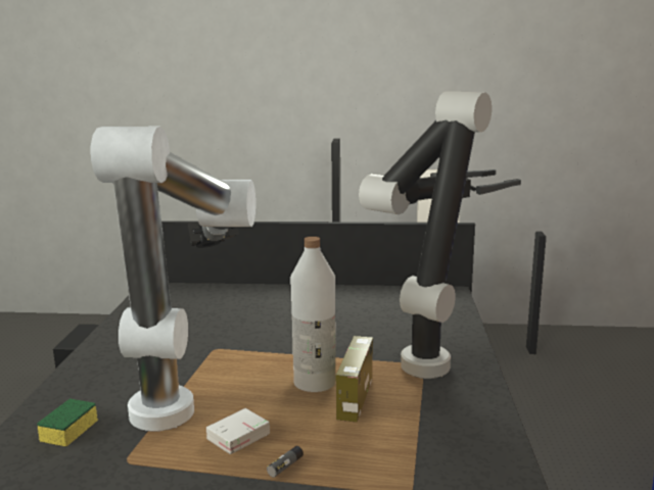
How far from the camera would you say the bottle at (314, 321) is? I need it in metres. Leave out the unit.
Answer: 1.3
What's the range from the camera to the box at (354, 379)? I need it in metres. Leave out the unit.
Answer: 1.2
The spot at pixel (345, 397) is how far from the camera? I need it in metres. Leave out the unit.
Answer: 1.2
